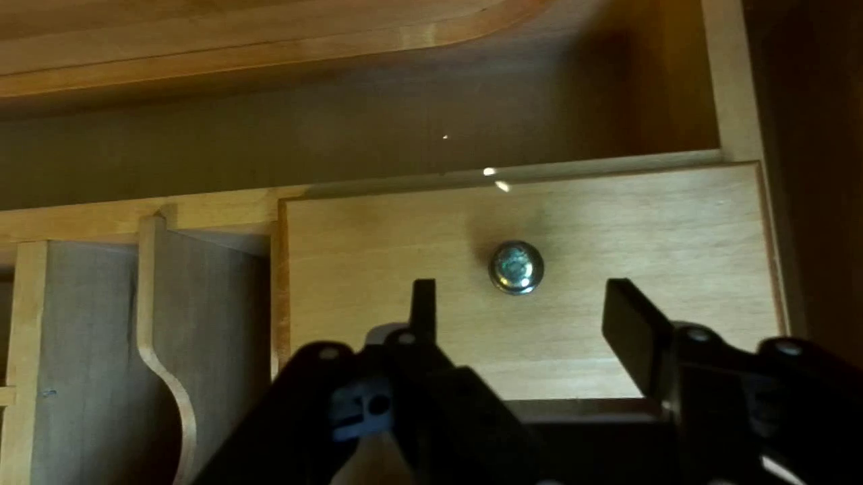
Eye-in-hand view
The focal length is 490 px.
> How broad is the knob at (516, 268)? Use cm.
Around 2.2 cm.
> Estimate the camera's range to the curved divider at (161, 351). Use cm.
Around 24.1 cm.
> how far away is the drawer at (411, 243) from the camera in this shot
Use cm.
Around 21.3 cm.
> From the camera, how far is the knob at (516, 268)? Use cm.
Around 19.5 cm.
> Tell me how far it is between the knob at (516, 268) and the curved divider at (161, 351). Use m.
Around 0.177 m.
